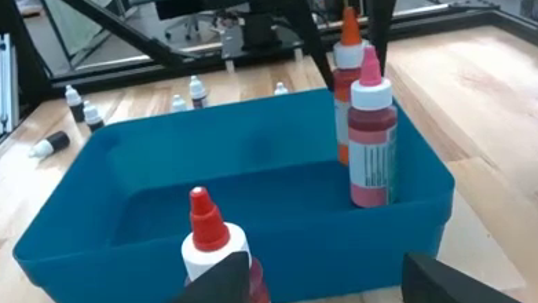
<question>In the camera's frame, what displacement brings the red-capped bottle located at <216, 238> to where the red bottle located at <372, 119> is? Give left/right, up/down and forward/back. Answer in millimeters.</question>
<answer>right: 86, up: 67 and forward: 140</answer>
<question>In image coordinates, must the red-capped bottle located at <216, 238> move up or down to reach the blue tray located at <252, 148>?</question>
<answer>up</answer>
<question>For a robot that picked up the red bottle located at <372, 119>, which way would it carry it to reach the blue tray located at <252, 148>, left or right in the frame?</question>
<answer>left</answer>
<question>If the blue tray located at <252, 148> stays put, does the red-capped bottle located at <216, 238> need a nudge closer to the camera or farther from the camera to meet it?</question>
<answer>farther</answer>
